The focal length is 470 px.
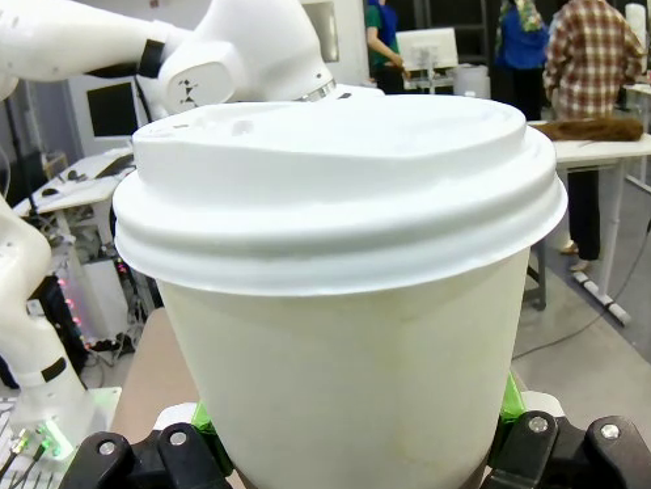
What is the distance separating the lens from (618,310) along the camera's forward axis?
203.8cm

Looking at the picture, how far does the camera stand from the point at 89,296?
229.7 cm

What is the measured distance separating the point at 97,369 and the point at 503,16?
171.78 inches

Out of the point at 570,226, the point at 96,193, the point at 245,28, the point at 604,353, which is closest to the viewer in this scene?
the point at 245,28

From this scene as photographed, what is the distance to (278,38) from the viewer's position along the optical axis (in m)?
0.430

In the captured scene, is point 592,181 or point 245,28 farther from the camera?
point 592,181

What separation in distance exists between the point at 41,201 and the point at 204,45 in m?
2.119

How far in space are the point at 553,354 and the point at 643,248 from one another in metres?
1.305

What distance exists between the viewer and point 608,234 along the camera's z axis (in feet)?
7.075

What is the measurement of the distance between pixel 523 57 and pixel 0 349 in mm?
4450

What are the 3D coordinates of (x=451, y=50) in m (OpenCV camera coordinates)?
(1.343, -2.073, 4.705)

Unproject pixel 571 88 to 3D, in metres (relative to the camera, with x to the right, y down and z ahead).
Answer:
(1.255, -0.792, 2.122)

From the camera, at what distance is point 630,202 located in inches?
126.29

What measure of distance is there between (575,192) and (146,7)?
18.179 feet

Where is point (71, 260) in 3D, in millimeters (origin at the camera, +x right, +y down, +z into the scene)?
(-1280, 83, 2173)

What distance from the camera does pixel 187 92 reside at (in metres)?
0.416

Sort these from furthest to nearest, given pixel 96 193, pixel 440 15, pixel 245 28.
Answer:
pixel 440 15 > pixel 96 193 > pixel 245 28

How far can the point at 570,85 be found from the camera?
2.129 metres

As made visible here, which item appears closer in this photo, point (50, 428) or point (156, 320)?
point (50, 428)

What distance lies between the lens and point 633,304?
6.888 feet

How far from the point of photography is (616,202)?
81.61 inches

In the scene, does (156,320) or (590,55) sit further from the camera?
(590,55)

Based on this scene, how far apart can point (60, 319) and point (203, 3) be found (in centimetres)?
482.9
